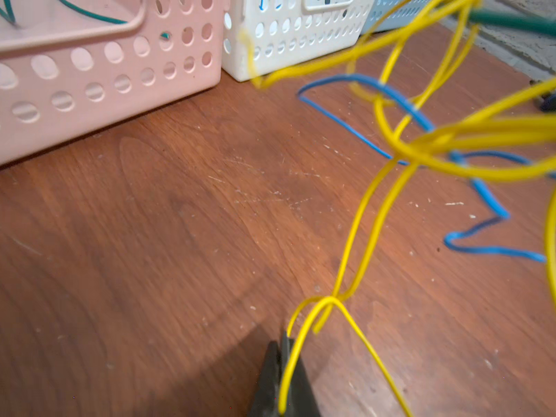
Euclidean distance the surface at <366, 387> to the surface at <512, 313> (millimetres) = 109
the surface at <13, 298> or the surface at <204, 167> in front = surface at <13, 298>
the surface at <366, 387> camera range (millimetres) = 98
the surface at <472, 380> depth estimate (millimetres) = 109
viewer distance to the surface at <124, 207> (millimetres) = 120
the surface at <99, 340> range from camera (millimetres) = 90
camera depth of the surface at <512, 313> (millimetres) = 134
